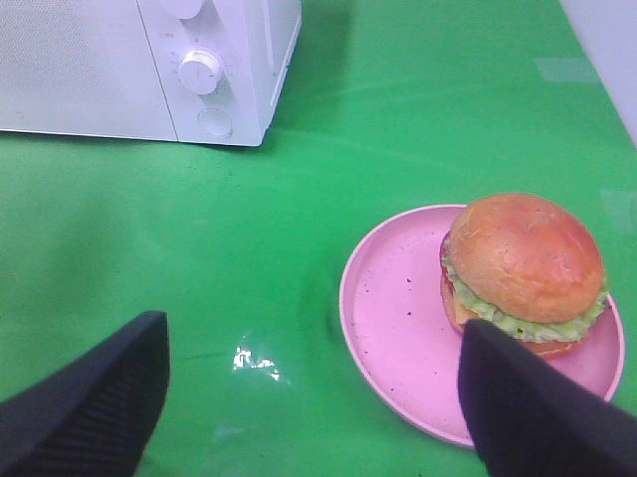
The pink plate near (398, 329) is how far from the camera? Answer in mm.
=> Maybe 417mm.
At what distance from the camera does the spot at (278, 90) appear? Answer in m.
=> Around 0.589m.
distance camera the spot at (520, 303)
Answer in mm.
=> It's 341mm away.
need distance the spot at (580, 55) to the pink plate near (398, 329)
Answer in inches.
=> About 19.4in, straight-line.
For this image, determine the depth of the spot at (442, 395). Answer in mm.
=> Somewhere near 381mm.
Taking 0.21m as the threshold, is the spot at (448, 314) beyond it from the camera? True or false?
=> true
